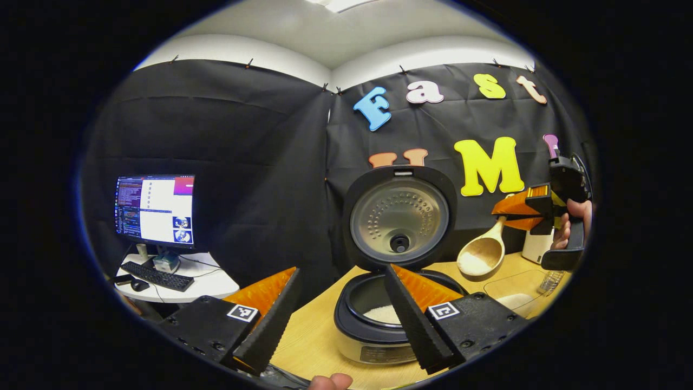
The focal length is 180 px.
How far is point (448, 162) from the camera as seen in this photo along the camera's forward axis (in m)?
0.683

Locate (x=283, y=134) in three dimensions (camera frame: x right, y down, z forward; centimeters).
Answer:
(-33.5, -38.6, 84.8)

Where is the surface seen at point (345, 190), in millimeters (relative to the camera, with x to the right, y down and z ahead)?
(4, -39, 952)

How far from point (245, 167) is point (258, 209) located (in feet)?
0.783

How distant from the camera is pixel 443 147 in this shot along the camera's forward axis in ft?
2.295

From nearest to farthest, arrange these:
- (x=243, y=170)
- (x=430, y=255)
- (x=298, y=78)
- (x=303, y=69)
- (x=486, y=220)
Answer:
(x=430, y=255) → (x=486, y=220) → (x=243, y=170) → (x=298, y=78) → (x=303, y=69)

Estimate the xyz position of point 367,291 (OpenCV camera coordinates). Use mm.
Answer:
(43, 201, 274)

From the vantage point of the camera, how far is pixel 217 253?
0.585 metres

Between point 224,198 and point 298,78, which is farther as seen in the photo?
point 298,78

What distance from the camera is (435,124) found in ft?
2.352

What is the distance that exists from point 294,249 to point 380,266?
2.153ft

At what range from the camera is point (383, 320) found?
0.228 meters

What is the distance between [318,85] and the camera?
100.5 cm

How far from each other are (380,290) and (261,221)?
672 millimetres

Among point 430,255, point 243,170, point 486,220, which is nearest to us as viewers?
point 430,255

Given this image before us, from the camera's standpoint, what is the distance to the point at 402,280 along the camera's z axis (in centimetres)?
11.3

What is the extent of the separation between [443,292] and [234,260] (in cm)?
85.3

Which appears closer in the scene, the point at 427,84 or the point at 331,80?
the point at 427,84

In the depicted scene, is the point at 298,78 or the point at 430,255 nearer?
the point at 430,255

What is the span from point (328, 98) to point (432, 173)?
118.6 centimetres

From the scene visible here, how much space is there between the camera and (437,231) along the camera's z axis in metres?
0.295

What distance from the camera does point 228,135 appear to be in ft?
2.029

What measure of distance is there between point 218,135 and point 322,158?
0.640 meters
